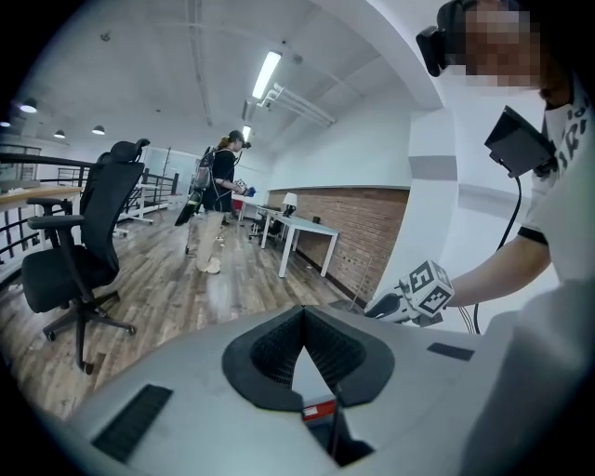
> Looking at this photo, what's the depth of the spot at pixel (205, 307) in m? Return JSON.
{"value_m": 0.94}
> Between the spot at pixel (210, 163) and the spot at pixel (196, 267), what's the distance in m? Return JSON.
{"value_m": 1.15}
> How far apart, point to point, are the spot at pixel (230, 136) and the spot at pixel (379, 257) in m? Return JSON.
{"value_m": 2.08}
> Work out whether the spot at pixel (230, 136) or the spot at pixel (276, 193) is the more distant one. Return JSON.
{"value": "spot at pixel (276, 193)"}
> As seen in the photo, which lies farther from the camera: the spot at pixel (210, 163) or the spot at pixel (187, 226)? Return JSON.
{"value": "spot at pixel (187, 226)"}
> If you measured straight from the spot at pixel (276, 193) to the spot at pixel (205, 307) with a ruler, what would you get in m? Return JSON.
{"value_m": 4.47}
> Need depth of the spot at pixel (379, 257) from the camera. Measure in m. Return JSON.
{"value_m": 1.47}
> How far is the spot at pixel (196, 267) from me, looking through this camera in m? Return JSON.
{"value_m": 1.41}
